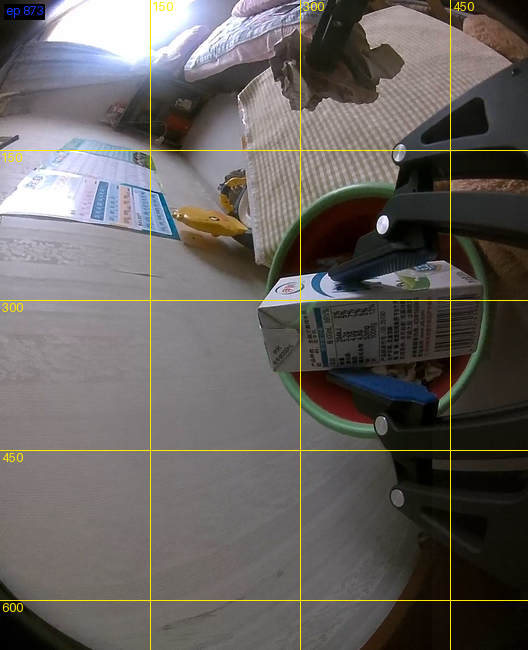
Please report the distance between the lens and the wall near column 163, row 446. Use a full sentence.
Relative to the camera, the wall near column 163, row 446 sits at a depth of 27.4 cm.
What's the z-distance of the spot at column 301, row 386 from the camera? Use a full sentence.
The camera sees the spot at column 301, row 386 at a depth of 27.1 cm.
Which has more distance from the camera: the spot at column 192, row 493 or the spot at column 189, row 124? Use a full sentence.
Of the pair the spot at column 189, row 124 and the spot at column 192, row 493, the one farther out is the spot at column 189, row 124.
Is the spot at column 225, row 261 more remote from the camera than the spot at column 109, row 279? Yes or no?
yes
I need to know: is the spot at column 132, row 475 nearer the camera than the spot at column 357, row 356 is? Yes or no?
no
